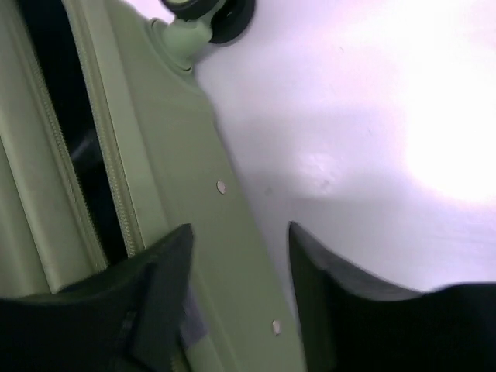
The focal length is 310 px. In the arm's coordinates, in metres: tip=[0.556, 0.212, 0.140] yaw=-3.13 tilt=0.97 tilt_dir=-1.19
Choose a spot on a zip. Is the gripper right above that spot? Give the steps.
Zip: at (128, 221)
Spot straight below the gripper: (307, 211)
Gap right in the picture ≈ -0.025 m
Gap up in the picture ≈ 0.007 m (as if seen from straight overhead; perspective puts the point's pixel below the landing spot)
Picture right, in the arm's axes = (cos(yaw), sin(yaw)) = (cos(-3.13), sin(-3.13)) = (-1.000, -0.012)
Picture up, in the arm's axes = (-sin(yaw), cos(yaw)) = (0.012, -1.000)
Move = gap right × picture right + gap up × picture up = -0.025 × (-1.000, -0.012) + 0.007 × (0.012, -1.000) = (0.025, -0.007) m
New position = tip + move = (0.556, 0.212) + (0.025, -0.007) = (0.581, 0.205) m
Length of the move = √(0.025² + (-0.007)²) = 0.026 m
Lined up (within 0.02 m)? 0.026 ≥ 0.02, so no
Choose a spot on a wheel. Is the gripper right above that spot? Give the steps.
Wheel: at (233, 18)
Spot straight below the gripper: (307, 211)
Gap right in the picture ≈ -0.049 m
Gap up in the picture ≈ 0.158 m
Picture right, in the arm's axes = (cos(yaw), sin(yaw)) = (cos(-3.13), sin(-3.13)) = (-1.000, -0.012)
Picture up, in the arm's axes = (-sin(yaw), cos(yaw)) = (0.012, -1.000)
Move = gap right × picture right + gap up × picture up = -0.049 × (-1.000, -0.012) + 0.158 × (0.012, -1.000) = (0.051, -0.157) m
New position = tip + move = (0.556, 0.212) + (0.051, -0.157) = (0.607, 0.055) m
Length of the move = √(0.051² + (-0.157)²) = 0.165 m
Lined up (within 0.02 m)? 0.165 ≥ 0.02, so no
